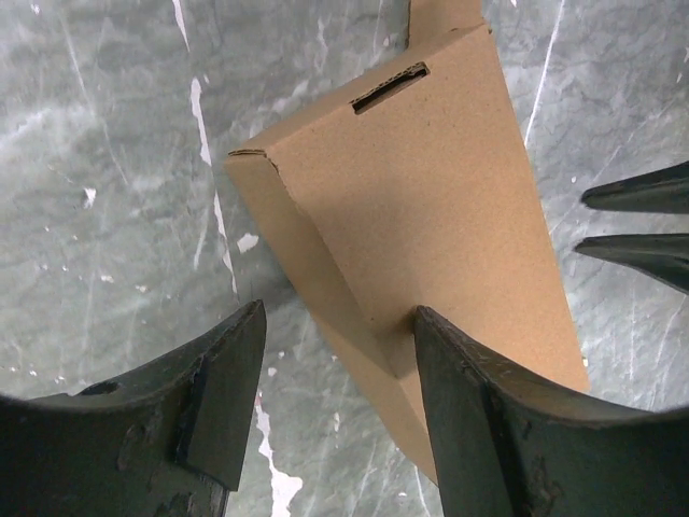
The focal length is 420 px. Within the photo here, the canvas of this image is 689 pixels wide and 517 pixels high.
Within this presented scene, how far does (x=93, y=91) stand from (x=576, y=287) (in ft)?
0.933

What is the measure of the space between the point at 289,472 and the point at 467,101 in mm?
182

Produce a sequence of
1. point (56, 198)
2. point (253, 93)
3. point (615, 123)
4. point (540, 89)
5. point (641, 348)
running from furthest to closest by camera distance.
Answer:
point (641, 348) > point (615, 123) > point (540, 89) > point (253, 93) > point (56, 198)

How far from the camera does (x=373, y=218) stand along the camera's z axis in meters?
0.135

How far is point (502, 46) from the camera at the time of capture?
0.690 feet

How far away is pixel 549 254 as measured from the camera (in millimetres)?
175

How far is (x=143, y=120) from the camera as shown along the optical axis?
14.7cm

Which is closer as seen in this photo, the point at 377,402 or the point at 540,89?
the point at 377,402

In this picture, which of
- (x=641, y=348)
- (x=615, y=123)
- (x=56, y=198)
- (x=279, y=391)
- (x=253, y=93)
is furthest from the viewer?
(x=641, y=348)

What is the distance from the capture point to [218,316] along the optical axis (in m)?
0.173

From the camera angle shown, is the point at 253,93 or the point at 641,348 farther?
the point at 641,348

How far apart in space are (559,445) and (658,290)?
13.54 inches

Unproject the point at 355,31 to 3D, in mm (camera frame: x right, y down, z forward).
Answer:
(5, -96, 175)

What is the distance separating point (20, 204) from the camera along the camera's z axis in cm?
13.6

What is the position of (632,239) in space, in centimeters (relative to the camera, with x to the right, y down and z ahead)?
(13.1, -1.0, 18.9)

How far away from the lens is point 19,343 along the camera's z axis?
143 millimetres

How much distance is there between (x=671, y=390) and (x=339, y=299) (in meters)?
0.377

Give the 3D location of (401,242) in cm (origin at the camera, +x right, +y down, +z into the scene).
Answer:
(1.9, -0.6, 14.1)

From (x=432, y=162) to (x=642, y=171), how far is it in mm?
228

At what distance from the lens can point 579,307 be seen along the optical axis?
283 mm

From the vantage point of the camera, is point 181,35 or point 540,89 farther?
point 540,89

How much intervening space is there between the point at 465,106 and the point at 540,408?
0.107 meters

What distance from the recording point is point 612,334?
1.009ft
